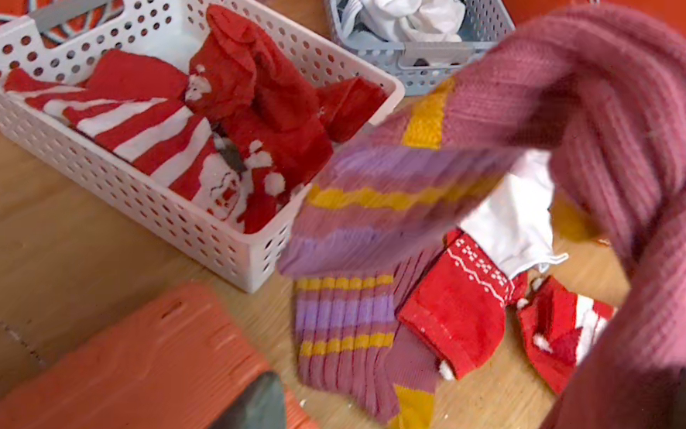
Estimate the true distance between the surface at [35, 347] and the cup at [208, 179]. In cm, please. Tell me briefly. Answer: I can't find the cup in this picture.
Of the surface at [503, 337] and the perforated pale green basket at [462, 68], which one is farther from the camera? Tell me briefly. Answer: I don't see any perforated pale green basket in this image.
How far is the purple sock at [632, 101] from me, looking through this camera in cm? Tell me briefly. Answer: From where the picture was taken, the purple sock at [632, 101] is about 7.9cm away.
